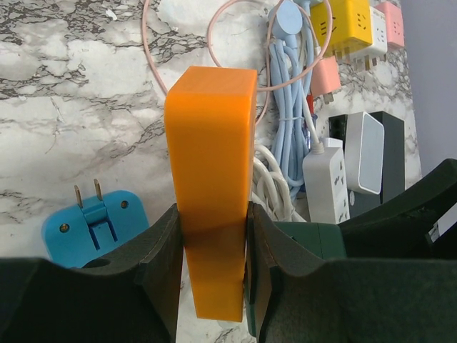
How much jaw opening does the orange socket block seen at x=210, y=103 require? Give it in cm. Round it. Something like 3 centimetres.
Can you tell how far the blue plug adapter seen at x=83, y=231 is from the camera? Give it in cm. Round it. The blue plug adapter seen at x=83, y=231 sits about 18 centimetres away.
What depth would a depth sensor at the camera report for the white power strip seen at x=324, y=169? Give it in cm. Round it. Roughly 30 centimetres.
